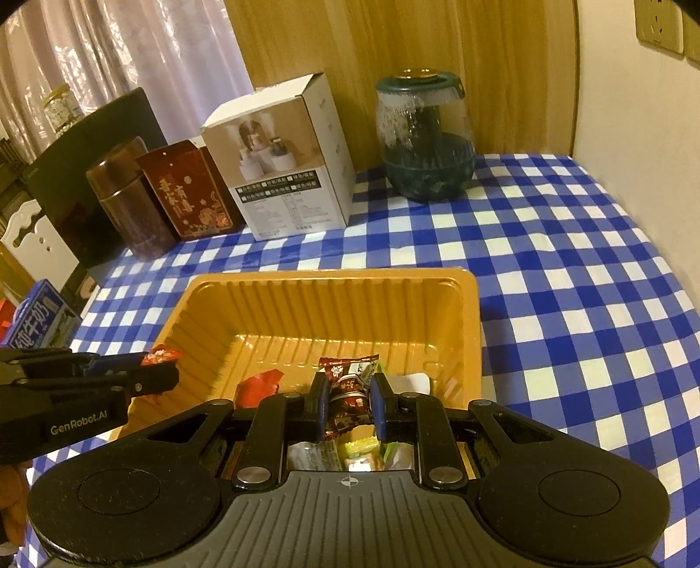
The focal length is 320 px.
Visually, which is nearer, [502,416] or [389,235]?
[502,416]

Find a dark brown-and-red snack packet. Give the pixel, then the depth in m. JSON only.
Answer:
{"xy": [347, 393], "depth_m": 0.125}

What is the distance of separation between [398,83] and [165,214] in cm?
40.3

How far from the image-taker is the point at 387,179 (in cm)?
47.1

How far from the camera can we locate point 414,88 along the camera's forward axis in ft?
0.987

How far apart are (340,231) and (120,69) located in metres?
1.425

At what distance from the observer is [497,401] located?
230 mm

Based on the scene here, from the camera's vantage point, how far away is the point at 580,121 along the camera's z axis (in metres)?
0.381

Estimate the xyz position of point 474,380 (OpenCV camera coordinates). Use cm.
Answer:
(7.4, 4.6, 18.1)

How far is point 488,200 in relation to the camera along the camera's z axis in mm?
393

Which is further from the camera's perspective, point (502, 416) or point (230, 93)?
point (230, 93)

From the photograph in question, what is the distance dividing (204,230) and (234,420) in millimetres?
453

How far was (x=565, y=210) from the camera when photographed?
35.2cm

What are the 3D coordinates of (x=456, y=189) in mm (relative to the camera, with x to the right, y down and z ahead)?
(138, -147, 393)

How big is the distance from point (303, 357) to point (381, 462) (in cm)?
13.2

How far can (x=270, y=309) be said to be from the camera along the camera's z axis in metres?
0.303

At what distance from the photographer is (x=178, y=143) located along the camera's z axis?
352 millimetres

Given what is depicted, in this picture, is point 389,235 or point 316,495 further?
point 389,235
